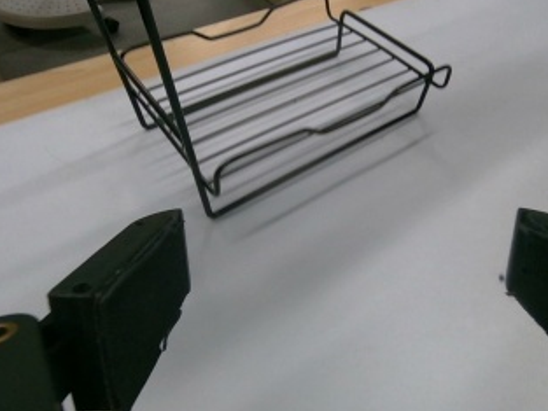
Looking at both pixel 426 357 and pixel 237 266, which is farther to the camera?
pixel 237 266

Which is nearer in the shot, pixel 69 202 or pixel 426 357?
pixel 426 357

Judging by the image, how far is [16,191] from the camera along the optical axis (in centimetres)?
26.7

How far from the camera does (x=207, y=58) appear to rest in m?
0.402

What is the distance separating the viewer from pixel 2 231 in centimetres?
24.7

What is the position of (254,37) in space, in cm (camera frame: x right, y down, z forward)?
(-2.1, -18.9, 43.0)

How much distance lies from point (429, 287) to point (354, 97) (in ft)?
0.605

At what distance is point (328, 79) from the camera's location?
0.344 m

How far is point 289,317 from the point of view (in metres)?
0.207

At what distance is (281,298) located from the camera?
214mm

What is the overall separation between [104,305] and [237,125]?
0.255 m

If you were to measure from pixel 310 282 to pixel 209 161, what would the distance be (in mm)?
120

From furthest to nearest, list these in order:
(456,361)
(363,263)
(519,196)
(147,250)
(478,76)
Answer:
(478,76), (519,196), (363,263), (456,361), (147,250)

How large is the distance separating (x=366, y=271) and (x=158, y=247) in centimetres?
16.6

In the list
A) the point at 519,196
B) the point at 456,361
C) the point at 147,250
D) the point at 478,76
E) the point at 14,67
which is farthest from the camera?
the point at 14,67

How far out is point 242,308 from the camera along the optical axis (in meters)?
0.211

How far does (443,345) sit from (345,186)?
119 millimetres

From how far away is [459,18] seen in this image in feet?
1.381

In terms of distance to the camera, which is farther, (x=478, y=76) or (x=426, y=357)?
(x=478, y=76)

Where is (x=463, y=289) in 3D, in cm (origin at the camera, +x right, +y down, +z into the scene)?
(11.0, 4.9, 21.3)

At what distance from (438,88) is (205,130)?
211mm

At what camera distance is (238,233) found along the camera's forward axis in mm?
242

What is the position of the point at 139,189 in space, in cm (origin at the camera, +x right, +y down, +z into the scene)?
(-9.1, -1.1, 26.7)
